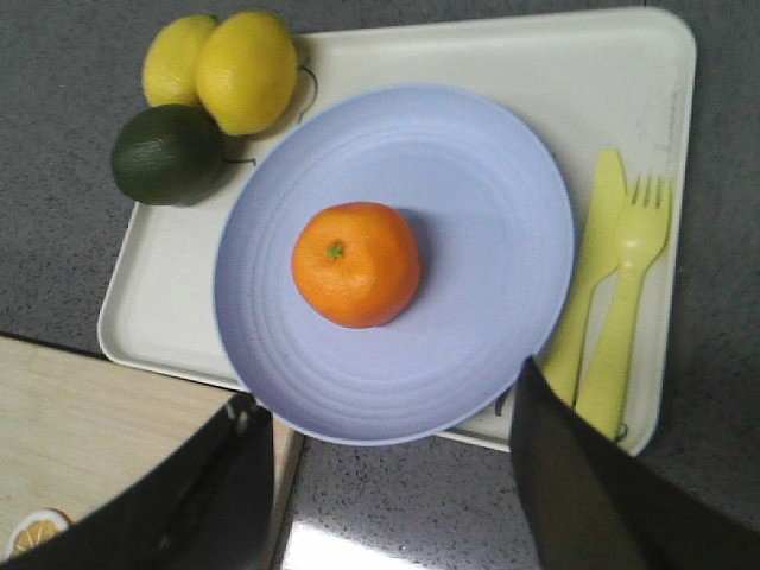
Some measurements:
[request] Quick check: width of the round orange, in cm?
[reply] 7.2cm
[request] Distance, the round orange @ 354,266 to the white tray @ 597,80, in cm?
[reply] 19.4cm
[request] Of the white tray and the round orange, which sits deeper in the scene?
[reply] The white tray
